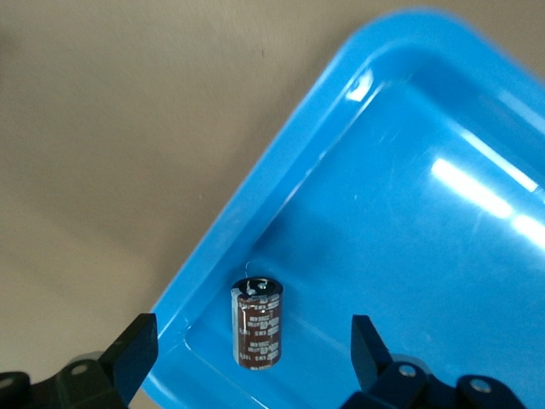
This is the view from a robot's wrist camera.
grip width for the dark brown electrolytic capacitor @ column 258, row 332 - 1.1 in
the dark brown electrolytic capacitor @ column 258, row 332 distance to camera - 7.2 in
